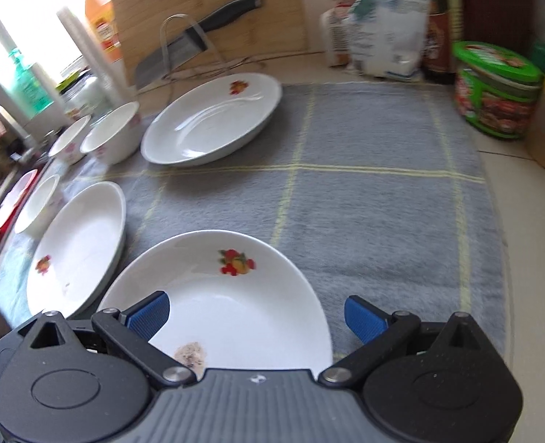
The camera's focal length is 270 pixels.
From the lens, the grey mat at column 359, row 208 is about 0.204 metres away.
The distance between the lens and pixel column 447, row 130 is 0.227 metres.
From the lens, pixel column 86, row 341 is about 0.072 metres away.
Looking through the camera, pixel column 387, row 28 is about 0.246 metres away.
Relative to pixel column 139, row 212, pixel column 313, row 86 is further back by 0.052 metres.
